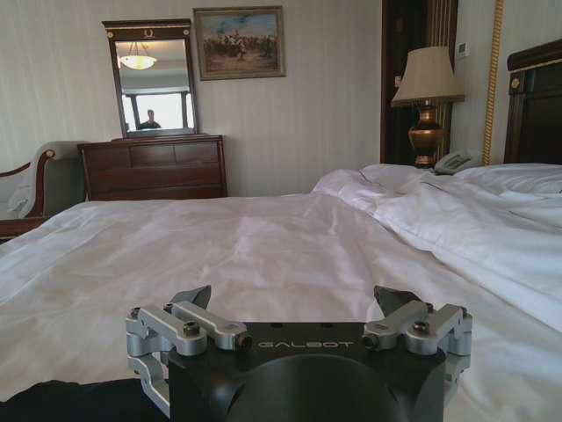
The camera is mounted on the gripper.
nearest to cam (the spot at 255,215|the spot at 235,25): spot at 255,215
nearest to cam (the spot at 114,93|the spot at 118,404): spot at 118,404
nearest to cam (the spot at 242,255|the spot at 156,154): spot at 242,255
